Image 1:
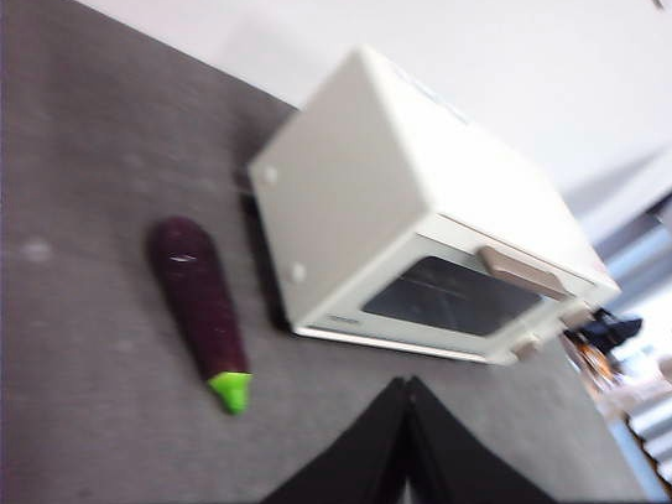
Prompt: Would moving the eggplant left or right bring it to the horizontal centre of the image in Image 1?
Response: right

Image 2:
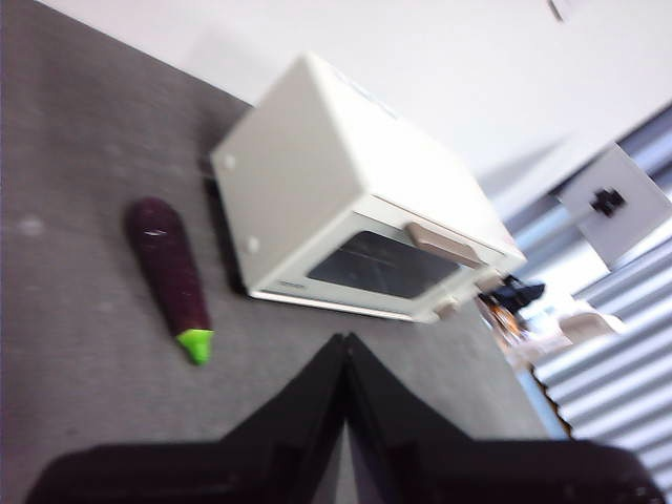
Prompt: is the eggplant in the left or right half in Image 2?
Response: left

